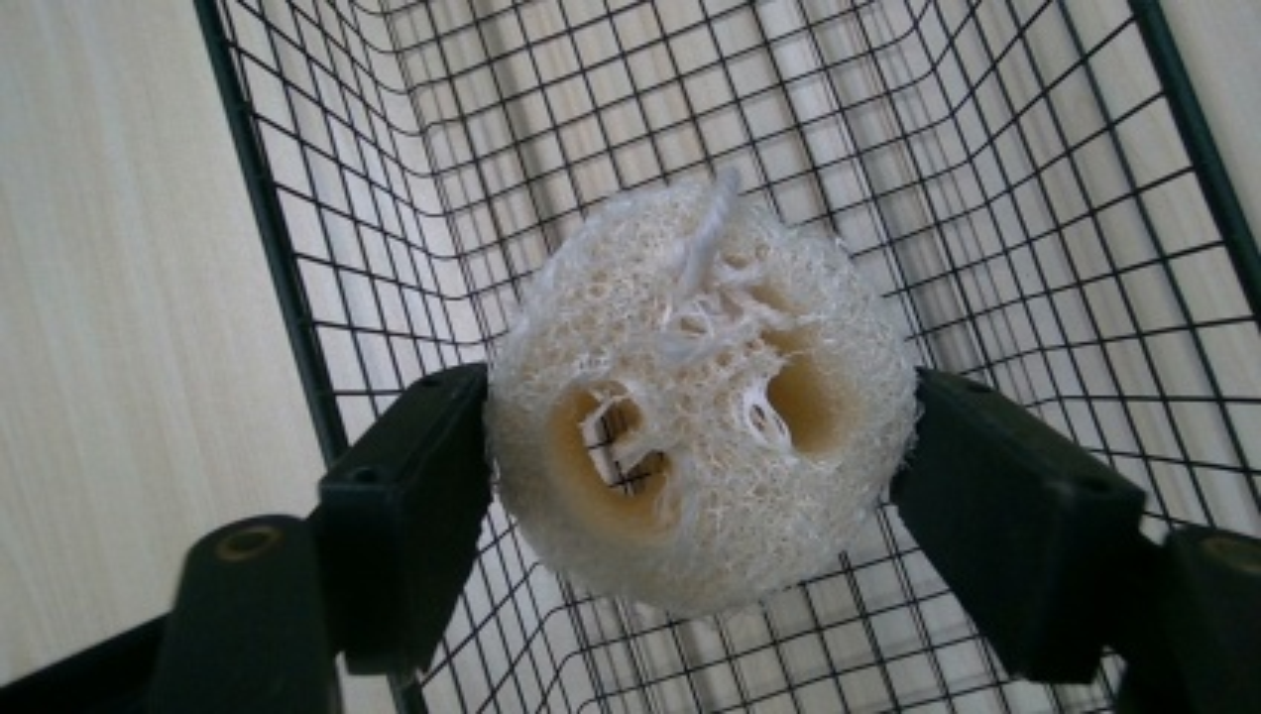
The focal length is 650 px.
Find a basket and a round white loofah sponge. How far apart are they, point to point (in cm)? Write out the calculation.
Basket: pixel (971, 132), depth: about 17.3 cm
Round white loofah sponge: pixel (703, 337), depth: about 8.0 cm
Offset in the image plane: about 10.1 cm
Depth offset = 17.3 - 8.0 = 9.3 cm
Distance = sqrt(offset in the image plane^2 + depth offset^2) = sqrt(10.1^2 + 9.3^2) = 13.7 cm
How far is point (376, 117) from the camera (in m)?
0.197
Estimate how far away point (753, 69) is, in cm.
18.2
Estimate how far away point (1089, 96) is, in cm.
16.9
